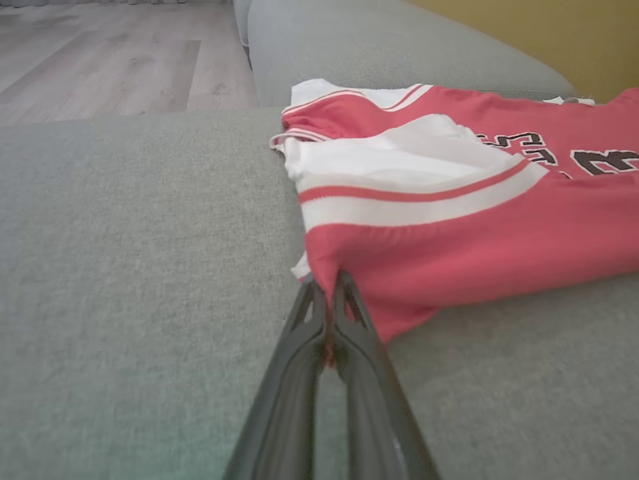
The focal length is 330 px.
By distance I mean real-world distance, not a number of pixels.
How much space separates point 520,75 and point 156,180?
617mm

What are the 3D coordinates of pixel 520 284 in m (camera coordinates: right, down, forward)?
(0.085, 0.019, 0.132)

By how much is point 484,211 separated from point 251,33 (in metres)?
1.202

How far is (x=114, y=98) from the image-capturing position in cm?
124.1

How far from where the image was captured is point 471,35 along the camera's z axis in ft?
2.322

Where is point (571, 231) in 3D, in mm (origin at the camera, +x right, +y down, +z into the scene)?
(123, -5, 152)

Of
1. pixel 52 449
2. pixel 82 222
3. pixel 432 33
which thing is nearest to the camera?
pixel 52 449

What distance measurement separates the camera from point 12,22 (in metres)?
2.146

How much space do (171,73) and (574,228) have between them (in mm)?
1709

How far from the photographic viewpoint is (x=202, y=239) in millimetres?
157

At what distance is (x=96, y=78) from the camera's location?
4.561 feet

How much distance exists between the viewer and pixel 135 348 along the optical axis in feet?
0.384

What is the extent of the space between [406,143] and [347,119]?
6.8 centimetres

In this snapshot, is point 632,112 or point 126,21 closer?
point 632,112

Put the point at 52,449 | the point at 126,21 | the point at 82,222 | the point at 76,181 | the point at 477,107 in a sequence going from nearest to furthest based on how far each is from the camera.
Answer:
the point at 52,449 < the point at 82,222 < the point at 76,181 < the point at 477,107 < the point at 126,21

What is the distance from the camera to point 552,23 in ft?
2.187

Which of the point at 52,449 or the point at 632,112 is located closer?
the point at 52,449

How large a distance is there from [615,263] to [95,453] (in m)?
0.220

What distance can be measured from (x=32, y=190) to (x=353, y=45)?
526 mm

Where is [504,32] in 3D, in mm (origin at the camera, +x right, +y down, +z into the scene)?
(462, -519, 797)

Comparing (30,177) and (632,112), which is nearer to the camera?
(30,177)

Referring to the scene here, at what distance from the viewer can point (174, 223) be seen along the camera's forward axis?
16.5 centimetres

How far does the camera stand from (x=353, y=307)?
89mm
